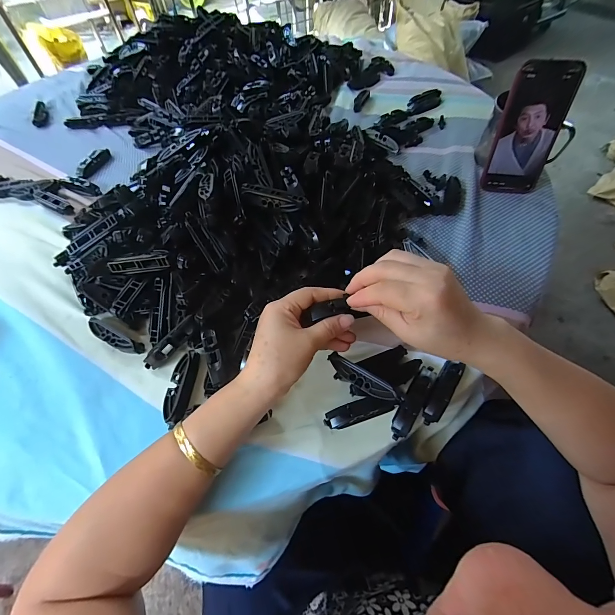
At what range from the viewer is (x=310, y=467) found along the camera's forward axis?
11.86 inches

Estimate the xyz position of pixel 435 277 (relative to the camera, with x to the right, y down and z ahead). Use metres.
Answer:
(0.097, -0.023, 0.246)

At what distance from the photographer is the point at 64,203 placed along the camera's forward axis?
0.505m

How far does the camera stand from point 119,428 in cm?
32.7

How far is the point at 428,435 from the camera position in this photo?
47.5cm

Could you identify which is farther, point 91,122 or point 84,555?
point 91,122

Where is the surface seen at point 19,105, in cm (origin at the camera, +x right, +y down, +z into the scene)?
(-63.8, -44.9, 71.7)

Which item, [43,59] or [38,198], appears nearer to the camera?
[38,198]

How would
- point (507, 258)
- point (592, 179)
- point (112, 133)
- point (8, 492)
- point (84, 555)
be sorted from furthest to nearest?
point (592, 179)
point (112, 133)
point (507, 258)
point (8, 492)
point (84, 555)

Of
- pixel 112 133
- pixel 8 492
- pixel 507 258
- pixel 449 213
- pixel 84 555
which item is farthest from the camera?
pixel 112 133

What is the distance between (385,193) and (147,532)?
454 millimetres

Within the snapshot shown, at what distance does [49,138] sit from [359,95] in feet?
2.095

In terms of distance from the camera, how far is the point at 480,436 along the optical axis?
0.427m

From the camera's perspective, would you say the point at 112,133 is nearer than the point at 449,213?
No

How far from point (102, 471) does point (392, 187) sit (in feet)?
1.576

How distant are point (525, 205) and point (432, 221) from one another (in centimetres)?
14.5

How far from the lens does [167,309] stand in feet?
1.195

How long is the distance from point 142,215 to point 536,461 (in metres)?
0.522

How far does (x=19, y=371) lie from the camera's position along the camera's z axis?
0.367 m

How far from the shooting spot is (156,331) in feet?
1.206

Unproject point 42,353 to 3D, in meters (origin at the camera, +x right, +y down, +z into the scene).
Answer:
(-0.308, 0.053, 0.376)

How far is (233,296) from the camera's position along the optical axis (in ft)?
1.220

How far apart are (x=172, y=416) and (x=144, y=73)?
737 mm
